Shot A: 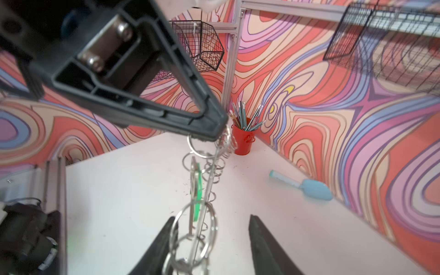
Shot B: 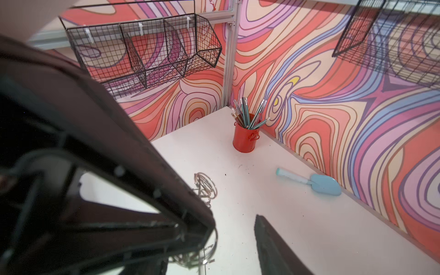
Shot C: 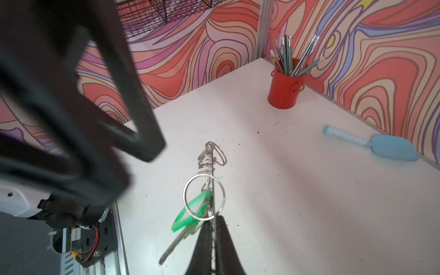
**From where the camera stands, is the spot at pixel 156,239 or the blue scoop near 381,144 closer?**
the spot at pixel 156,239

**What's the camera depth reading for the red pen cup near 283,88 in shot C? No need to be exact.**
0.46 m

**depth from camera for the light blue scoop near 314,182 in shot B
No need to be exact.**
0.52 m

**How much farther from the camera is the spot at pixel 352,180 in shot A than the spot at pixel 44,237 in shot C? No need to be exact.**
0.13 m

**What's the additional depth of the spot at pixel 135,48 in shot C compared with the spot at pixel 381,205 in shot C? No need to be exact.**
0.15 m

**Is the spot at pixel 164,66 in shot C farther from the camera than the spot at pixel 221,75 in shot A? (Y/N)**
N

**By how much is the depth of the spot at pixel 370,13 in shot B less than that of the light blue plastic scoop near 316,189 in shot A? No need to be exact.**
0.19 m

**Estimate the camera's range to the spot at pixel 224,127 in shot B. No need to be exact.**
0.72 m

